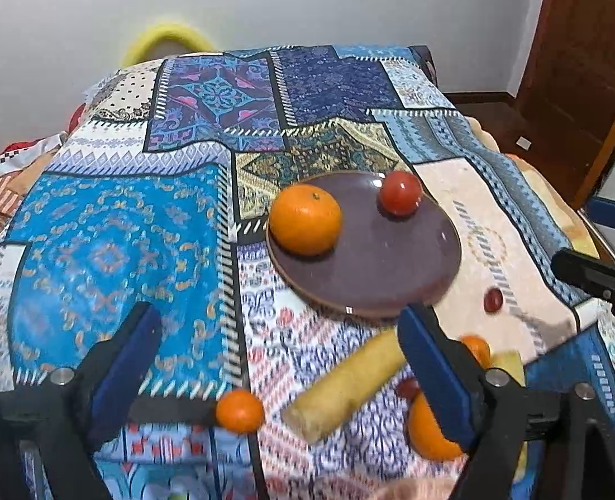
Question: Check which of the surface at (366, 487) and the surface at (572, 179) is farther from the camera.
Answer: The surface at (572, 179).

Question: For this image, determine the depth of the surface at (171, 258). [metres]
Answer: Approx. 0.311 meters.

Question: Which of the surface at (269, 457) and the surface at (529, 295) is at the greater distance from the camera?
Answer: The surface at (529, 295).

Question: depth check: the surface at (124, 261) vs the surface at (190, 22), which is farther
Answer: The surface at (190, 22).

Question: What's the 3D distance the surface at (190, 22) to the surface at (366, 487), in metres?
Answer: Approx. 1.375 meters.

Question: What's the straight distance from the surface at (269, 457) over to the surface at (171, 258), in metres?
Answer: Approx. 0.200 meters.

